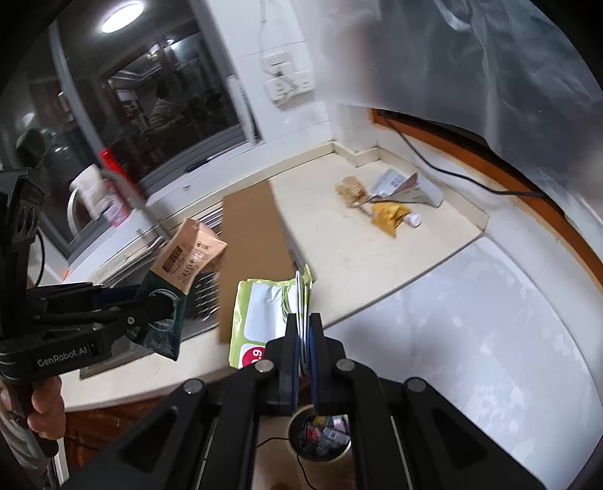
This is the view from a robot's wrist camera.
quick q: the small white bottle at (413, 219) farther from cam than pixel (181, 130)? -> No
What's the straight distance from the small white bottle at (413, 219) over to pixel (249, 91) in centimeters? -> 54.3 cm
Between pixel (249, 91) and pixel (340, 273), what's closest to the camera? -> Pixel (340, 273)
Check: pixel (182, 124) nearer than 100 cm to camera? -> Yes
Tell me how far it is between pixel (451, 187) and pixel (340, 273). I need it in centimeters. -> 30.2 cm
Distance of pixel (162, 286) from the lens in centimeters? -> 15.3 cm
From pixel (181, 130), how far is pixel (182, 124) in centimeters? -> 1.9 cm
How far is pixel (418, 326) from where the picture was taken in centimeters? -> 28.6 cm
